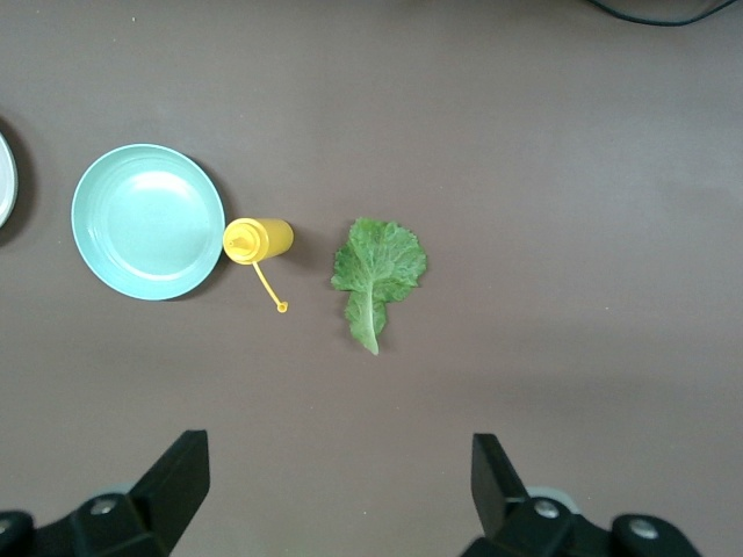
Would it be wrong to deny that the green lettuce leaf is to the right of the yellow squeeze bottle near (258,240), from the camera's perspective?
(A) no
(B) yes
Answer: B
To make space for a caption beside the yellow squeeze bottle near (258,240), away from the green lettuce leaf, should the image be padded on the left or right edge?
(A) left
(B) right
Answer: A
